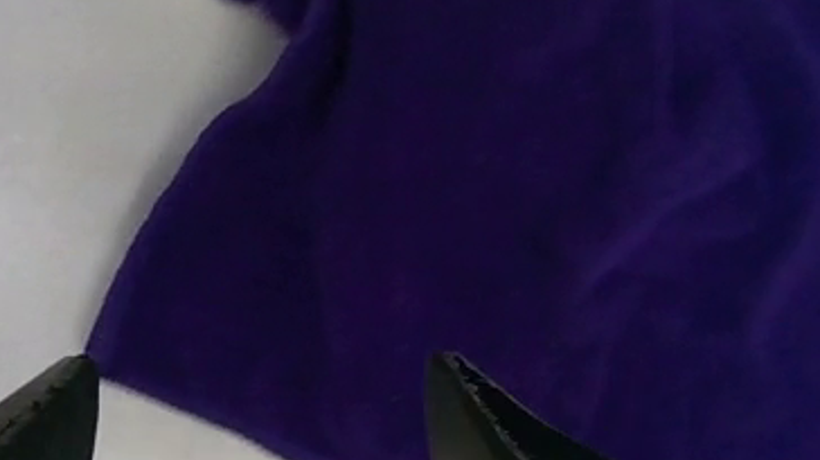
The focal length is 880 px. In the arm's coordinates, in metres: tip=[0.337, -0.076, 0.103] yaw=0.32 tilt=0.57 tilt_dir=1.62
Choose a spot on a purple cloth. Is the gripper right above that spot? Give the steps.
Purple cloth: pixel (694, 190)
Where the gripper would land: (219, 218)
Offset right in the image ≈ 0.135 m
Offset up in the image ≈ 0.004 m
Image right, in the arm's axes = (cos(yaw), sin(yaw)) = (cos(0.32), sin(0.32)) = (0.949, 0.315)
Image up, in the arm's axes = (-sin(yaw), cos(yaw)) = (-0.315, 0.949)
Move = offset right × image right + offset up × image up = 0.135 × (0.949, 0.315) + 0.004 × (-0.315, 0.949) = (0.127, 0.046) m
Target = tip + move = (0.337, -0.076) + (0.127, 0.046) = (0.464, -0.030) m
Distance to move = √(0.127² + 0.046²) = 0.135 m
Lined up (within 0.02 m)? 0.135 ≥ 0.02, so no
